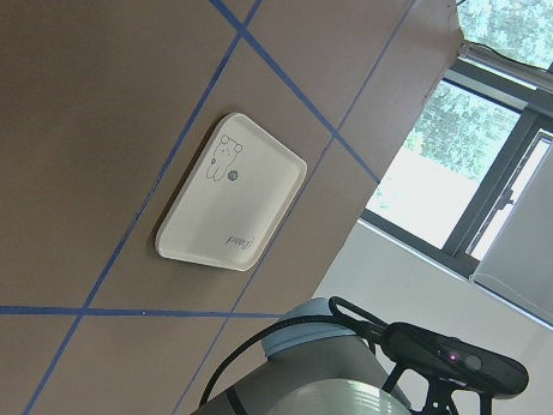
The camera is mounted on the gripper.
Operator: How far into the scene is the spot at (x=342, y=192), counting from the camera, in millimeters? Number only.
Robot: 1216
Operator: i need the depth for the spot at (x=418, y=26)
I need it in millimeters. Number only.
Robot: 1107
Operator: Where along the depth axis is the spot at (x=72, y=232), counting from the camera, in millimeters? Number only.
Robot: 619
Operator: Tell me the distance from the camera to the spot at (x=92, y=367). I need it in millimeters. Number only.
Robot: 773
